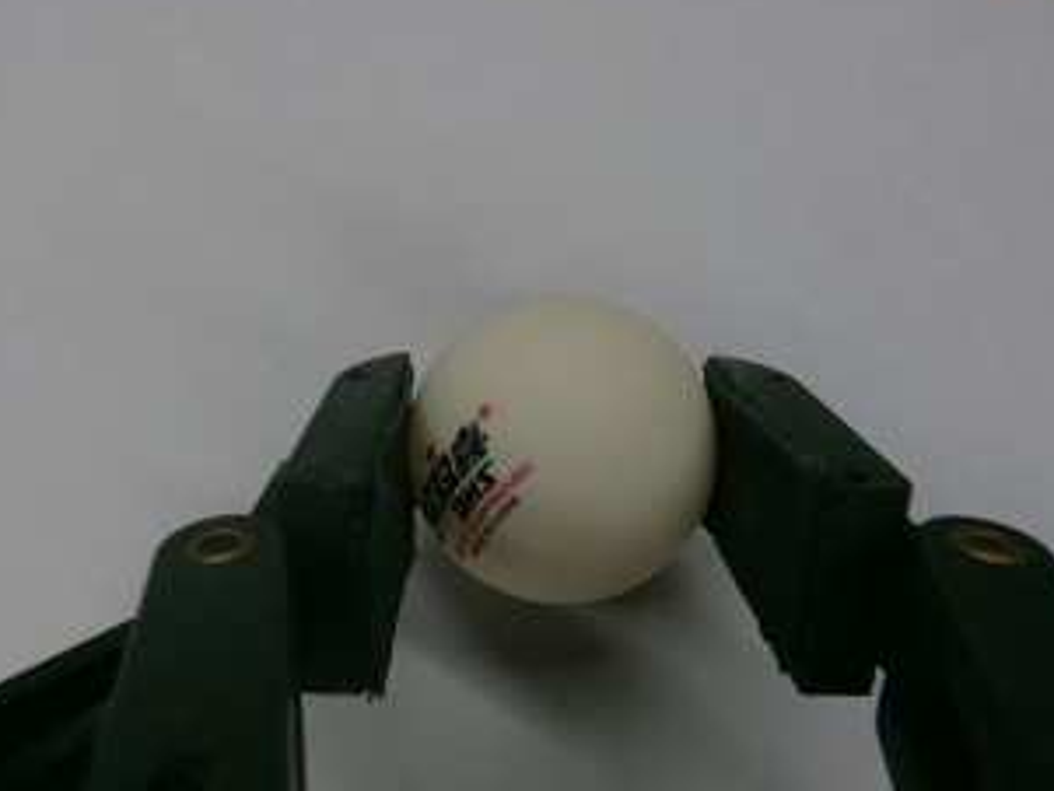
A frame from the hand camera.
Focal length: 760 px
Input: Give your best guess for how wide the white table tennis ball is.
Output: Around 3.1 centimetres.
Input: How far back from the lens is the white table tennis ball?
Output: Around 7.1 centimetres.
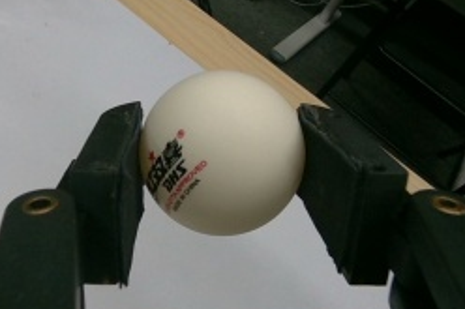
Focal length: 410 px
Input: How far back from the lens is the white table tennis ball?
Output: Around 8.4 centimetres.
